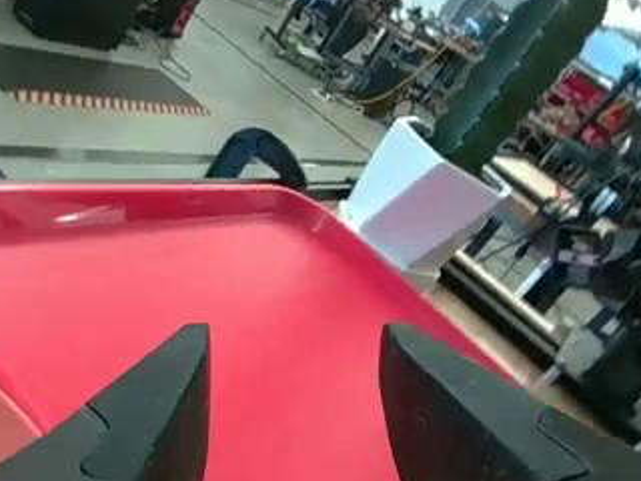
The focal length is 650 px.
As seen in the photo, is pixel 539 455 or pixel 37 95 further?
pixel 37 95

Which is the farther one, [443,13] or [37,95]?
[443,13]

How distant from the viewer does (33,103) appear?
2504mm

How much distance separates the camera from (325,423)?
0.412m

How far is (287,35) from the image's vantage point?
5.243 metres

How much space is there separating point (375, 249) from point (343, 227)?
0.039 m

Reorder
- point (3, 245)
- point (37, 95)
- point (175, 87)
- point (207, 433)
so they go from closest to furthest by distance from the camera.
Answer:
point (207, 433)
point (3, 245)
point (37, 95)
point (175, 87)

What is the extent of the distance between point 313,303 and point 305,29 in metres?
4.954

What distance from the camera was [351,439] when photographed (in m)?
0.414

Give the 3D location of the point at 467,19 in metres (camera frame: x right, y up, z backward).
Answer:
(1.047, 1.605, -4.851)

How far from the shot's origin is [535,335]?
30.63 inches

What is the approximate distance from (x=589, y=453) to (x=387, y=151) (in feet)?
2.054

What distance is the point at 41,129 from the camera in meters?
2.375

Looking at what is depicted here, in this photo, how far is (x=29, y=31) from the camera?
10.219 ft

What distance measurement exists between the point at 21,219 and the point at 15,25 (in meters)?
3.180

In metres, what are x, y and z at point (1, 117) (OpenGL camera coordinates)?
(-1.176, 0.454, -2.264)

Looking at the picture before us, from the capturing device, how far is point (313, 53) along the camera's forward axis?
5.193 m

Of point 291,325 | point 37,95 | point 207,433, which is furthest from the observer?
point 37,95

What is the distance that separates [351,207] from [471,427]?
63.8cm

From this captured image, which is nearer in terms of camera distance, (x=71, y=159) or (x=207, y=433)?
(x=207, y=433)

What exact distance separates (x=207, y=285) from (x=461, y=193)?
0.296 metres

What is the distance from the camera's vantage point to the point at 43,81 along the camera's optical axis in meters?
2.746

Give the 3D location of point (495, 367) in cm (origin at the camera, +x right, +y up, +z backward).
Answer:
(15.7, -11.6, -61.4)
